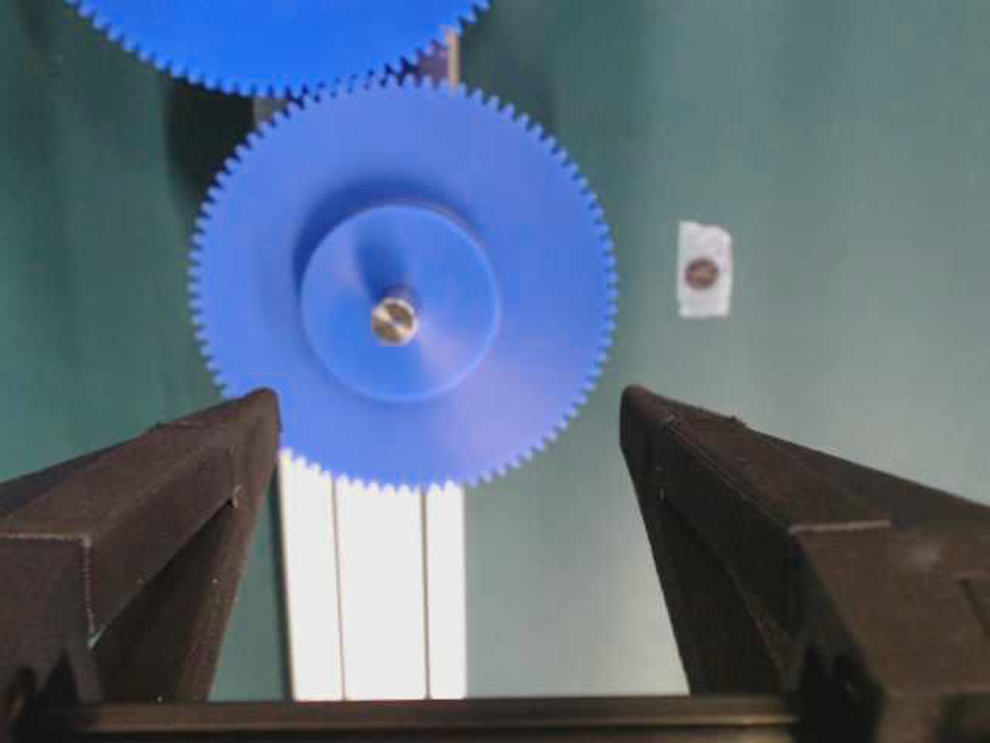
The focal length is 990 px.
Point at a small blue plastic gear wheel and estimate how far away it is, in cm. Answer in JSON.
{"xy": [413, 197], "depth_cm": 28.0}
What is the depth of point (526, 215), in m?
0.281
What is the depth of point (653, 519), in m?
0.147
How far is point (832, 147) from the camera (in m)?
0.329
